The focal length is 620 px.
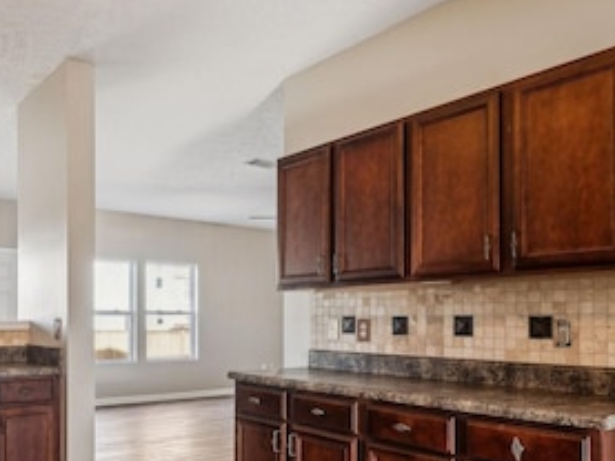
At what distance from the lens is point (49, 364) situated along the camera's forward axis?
3.69 metres

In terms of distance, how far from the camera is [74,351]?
361 centimetres

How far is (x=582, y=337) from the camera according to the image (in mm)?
2639

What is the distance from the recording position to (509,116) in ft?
8.66

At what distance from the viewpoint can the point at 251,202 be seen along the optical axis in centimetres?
834

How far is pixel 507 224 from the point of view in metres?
2.60

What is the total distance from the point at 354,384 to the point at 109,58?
2.50 meters

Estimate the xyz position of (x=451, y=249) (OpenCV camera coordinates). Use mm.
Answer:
(587, 98, 2756)

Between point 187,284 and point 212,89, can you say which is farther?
point 187,284

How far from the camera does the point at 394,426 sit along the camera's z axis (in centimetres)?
249

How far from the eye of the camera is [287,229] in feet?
11.6

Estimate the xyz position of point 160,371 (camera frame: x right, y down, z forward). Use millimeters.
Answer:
(-2143, 2049, 8641)

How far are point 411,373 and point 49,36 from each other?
2.70m

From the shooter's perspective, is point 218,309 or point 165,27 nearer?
point 165,27

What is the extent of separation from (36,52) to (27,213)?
3.75 feet

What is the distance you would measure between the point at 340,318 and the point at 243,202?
4850mm

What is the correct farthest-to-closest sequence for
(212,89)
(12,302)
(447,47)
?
(12,302), (212,89), (447,47)

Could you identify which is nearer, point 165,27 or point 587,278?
point 587,278

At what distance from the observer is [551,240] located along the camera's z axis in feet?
8.07

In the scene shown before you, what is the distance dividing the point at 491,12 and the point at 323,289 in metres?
1.50

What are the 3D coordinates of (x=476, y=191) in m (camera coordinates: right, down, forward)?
(0.66, -0.14, 2.71)

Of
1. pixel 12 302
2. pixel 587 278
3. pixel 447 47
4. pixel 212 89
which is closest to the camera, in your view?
pixel 587 278

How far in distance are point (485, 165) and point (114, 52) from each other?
230 cm
